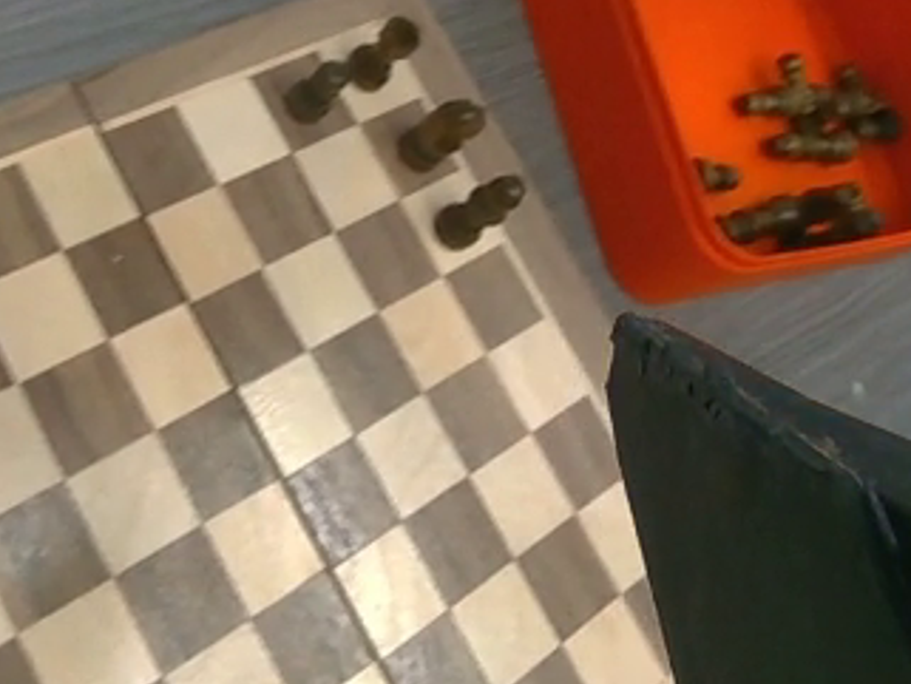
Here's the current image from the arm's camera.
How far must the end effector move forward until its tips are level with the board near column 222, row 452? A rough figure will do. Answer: That'd be 0.08 metres.
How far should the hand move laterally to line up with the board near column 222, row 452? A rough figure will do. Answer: That's 0.02 metres left.
